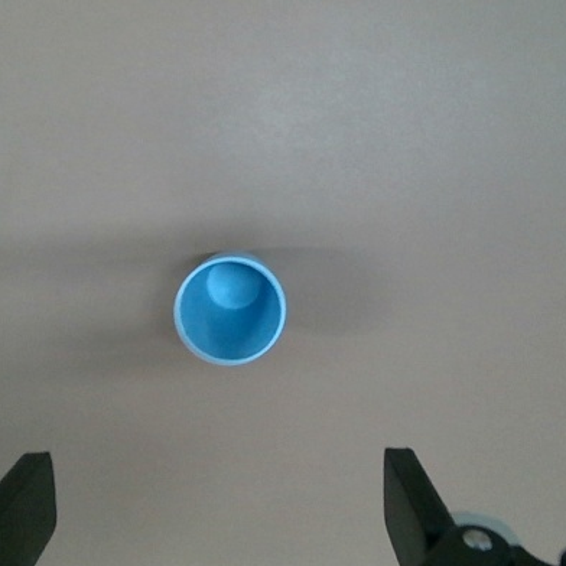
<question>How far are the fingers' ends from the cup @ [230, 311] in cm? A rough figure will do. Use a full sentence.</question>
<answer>The distance separating the cup @ [230, 311] from the fingertips is 33 cm.</answer>
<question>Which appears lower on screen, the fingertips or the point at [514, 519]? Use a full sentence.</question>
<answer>In the shot, the point at [514, 519] appears lower than the fingertips.</answer>
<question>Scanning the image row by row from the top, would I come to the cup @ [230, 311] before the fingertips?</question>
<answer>Yes.</answer>
